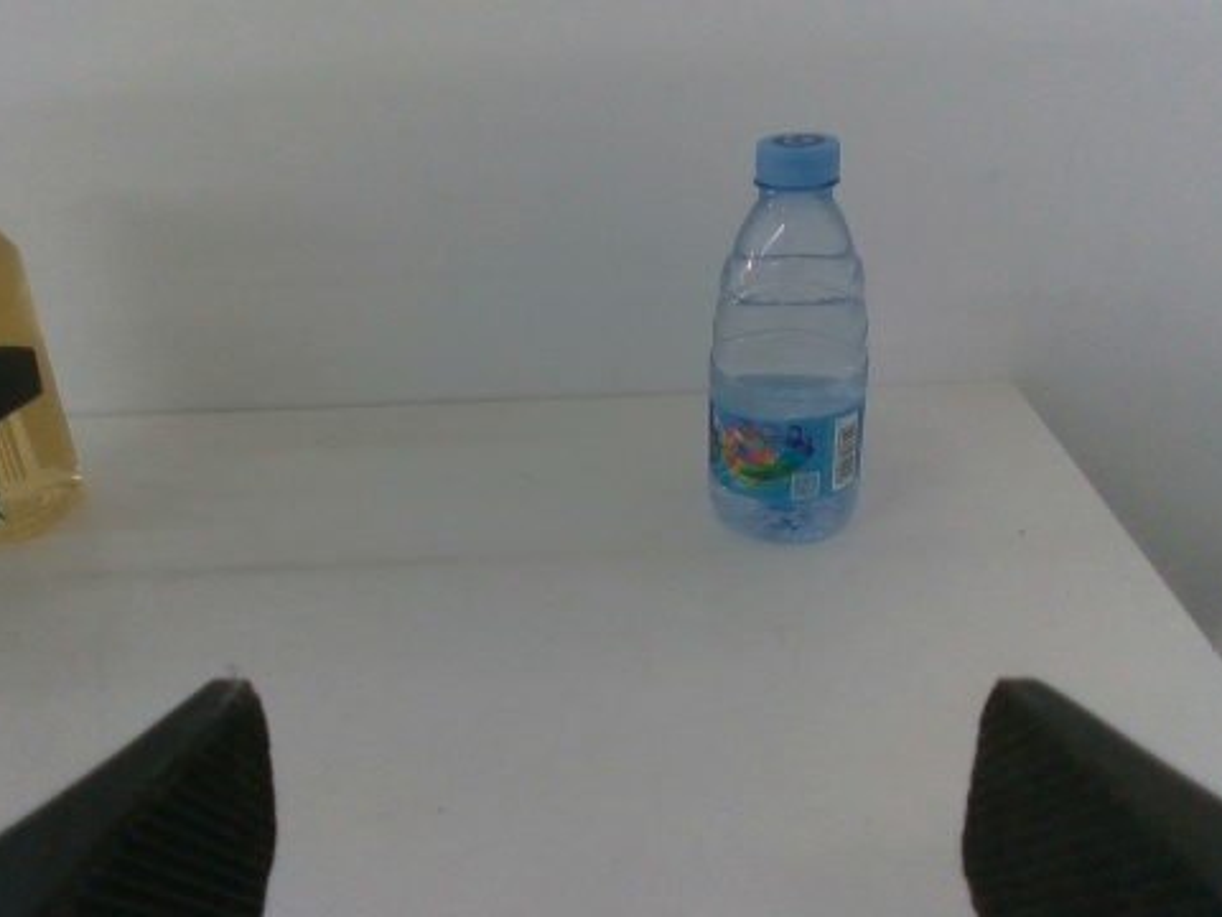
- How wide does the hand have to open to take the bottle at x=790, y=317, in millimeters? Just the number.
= 61
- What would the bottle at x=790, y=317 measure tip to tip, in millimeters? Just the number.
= 169
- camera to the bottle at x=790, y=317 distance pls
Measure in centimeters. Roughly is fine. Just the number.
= 46
